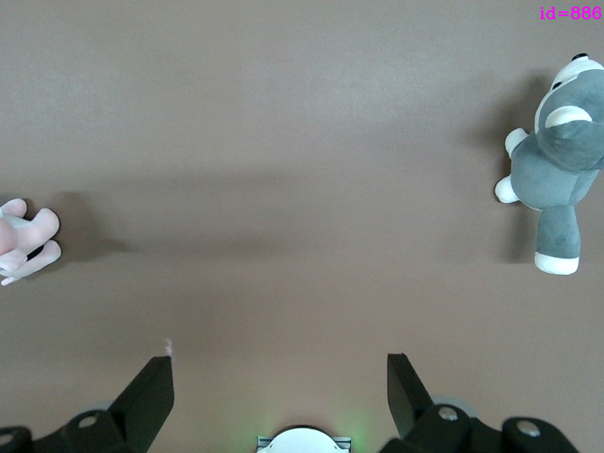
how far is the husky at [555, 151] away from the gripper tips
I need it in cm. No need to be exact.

44 cm

